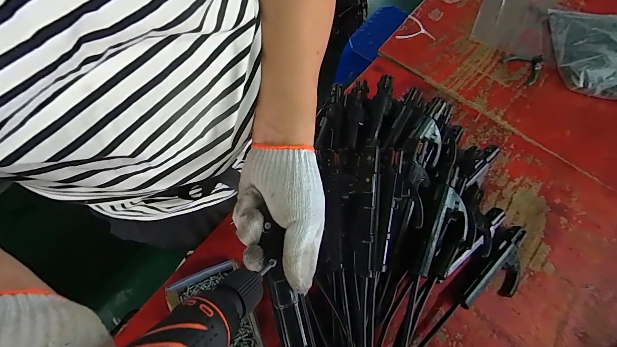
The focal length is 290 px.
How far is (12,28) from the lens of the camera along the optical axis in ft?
0.444

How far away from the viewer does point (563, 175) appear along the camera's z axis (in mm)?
630

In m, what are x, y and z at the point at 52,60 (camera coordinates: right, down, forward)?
(-0.138, -0.061, 0.155)

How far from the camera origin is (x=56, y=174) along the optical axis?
0.236m

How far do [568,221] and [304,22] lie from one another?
0.667 metres

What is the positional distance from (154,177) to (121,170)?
28 mm

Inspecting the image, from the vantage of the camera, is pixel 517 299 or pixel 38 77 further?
pixel 517 299

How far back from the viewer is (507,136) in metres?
0.669

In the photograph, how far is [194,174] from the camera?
11.26 inches

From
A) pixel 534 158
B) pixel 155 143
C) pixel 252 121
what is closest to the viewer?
pixel 155 143

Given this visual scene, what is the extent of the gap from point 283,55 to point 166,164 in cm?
15.4

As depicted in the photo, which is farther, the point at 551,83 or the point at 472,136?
the point at 551,83

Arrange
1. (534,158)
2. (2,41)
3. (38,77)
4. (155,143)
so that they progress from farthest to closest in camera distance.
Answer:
(534,158)
(155,143)
(38,77)
(2,41)

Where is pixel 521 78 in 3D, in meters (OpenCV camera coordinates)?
(0.559, -0.249, 0.753)

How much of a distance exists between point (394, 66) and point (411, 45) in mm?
113

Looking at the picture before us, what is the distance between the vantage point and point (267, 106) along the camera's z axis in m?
0.290

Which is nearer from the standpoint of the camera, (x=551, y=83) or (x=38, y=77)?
(x=38, y=77)

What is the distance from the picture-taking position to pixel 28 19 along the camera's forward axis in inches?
5.38

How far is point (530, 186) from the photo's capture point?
0.619 m

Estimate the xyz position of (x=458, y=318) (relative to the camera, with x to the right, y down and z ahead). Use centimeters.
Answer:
(26.7, 25.9, 51.0)

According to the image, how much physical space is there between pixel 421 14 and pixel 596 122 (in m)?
0.532

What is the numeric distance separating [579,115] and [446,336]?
66.0 centimetres

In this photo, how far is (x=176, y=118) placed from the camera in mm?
245
